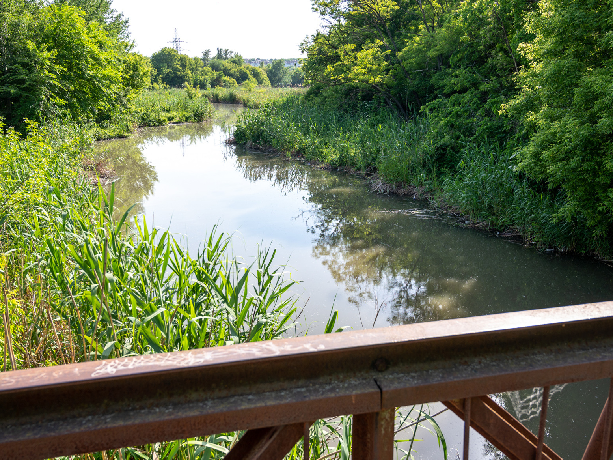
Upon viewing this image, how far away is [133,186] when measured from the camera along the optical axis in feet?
40.4

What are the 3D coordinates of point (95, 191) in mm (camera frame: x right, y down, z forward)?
(-3486, -625, 7783)

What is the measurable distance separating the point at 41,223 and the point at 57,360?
200 centimetres

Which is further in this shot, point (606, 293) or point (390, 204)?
point (390, 204)

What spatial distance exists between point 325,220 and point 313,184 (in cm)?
324

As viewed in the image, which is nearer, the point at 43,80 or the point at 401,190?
the point at 401,190

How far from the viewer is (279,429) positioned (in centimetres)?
77

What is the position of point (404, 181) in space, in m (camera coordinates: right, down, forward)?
(2.31, -1.14, 11.00)

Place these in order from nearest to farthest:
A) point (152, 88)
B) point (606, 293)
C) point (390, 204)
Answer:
point (606, 293), point (390, 204), point (152, 88)

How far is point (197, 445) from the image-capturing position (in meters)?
2.16

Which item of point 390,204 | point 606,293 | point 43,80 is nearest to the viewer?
point 606,293

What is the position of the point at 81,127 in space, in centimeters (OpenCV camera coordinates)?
(-782, -354, 1643)

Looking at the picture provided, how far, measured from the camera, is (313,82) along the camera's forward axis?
20.1 m

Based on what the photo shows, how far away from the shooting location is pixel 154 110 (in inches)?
1128

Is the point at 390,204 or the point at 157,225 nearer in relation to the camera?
the point at 157,225

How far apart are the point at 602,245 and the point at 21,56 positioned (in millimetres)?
19048

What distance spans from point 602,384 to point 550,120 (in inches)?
166

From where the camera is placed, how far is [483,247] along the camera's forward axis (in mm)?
7746

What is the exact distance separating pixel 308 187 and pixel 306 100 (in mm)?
9976

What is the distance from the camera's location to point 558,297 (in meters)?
5.91

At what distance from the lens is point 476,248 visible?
305 inches

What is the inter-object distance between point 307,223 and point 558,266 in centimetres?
444

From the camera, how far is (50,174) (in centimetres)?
694
